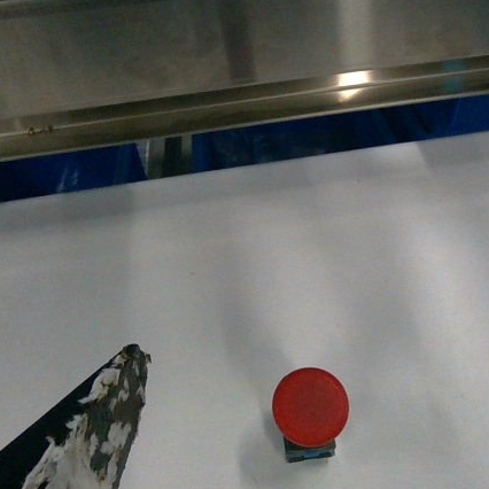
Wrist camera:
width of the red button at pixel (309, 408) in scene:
1.5 inches.
